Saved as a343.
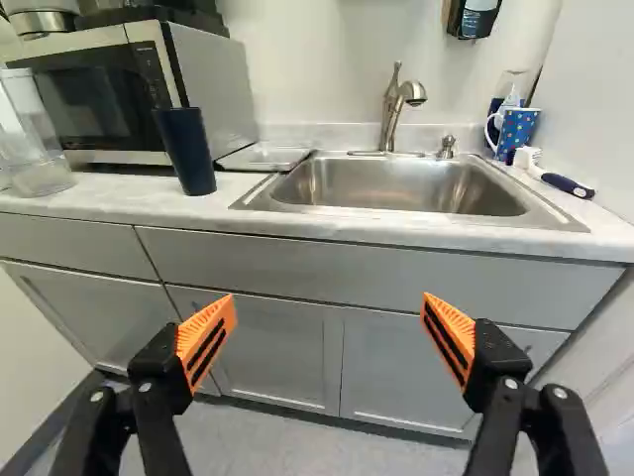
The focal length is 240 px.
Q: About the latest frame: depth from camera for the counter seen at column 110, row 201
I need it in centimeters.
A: It's 49.9 centimeters away.
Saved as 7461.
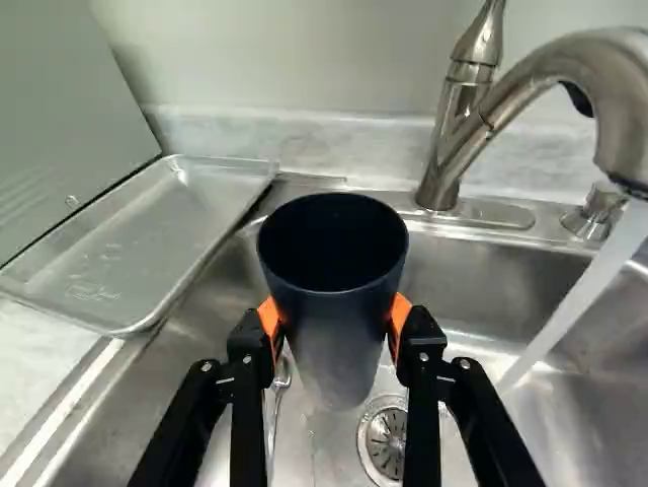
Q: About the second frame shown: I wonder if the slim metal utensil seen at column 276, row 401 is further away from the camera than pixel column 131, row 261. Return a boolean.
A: true
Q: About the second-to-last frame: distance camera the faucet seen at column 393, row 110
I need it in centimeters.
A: That's 69.1 centimeters.
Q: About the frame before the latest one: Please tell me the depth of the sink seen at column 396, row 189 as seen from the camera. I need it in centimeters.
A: Its depth is about 81.2 centimeters.
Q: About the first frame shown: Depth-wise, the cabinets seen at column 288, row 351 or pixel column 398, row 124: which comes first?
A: The nearer one is the cabinets seen at column 288, row 351.
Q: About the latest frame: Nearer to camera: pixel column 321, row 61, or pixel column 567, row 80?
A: I'd say pixel column 567, row 80.
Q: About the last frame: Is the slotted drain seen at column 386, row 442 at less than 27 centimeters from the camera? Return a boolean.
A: false
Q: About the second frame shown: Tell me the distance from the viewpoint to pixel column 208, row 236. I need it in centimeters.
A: 32.1 centimeters.
